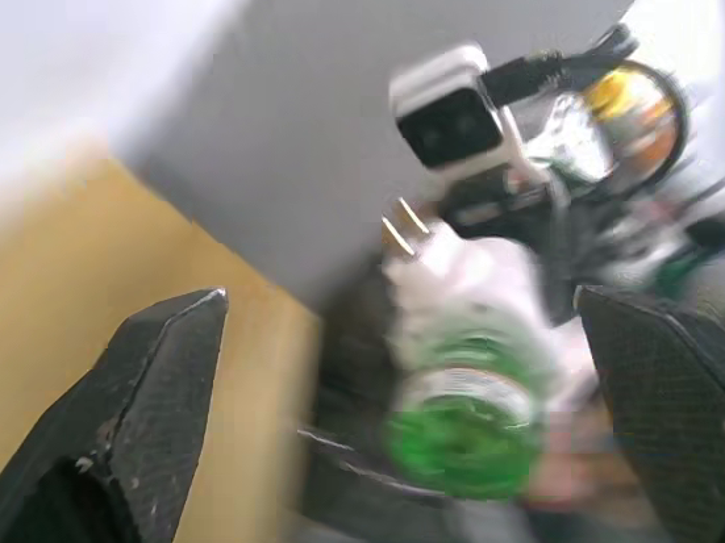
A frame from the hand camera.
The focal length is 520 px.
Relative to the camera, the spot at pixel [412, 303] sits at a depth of eighteen centimetres.
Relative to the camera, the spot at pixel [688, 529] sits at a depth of seven centimetres.
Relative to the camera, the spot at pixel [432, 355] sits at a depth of sixteen centimetres.
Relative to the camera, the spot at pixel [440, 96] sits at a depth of twenty-three centimetres.
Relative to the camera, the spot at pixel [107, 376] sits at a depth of seven centimetres.
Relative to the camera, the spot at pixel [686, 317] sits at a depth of eight centimetres.
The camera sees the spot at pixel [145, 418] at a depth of seven centimetres.
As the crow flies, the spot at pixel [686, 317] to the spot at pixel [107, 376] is eight centimetres.
